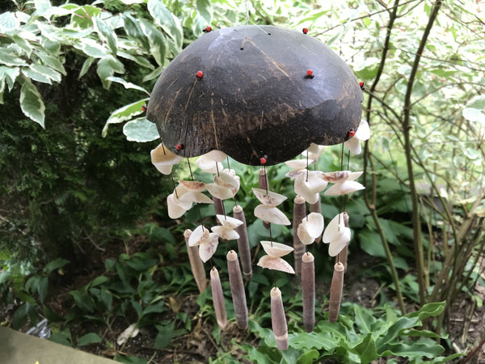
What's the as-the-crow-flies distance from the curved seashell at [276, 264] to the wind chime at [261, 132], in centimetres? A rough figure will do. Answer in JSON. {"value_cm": 11}
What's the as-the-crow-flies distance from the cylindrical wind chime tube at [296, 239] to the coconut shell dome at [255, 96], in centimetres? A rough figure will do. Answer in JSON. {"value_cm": 16}
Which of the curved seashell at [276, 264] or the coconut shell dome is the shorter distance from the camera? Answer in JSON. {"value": "coconut shell dome"}
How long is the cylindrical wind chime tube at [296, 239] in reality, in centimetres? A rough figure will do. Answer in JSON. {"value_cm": 6}
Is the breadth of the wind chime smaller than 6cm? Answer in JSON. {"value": false}
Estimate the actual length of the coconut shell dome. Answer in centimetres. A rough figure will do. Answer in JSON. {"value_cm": 12}
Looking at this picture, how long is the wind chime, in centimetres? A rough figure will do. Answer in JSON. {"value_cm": 19}
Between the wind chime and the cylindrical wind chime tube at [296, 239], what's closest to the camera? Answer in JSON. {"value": "wind chime"}
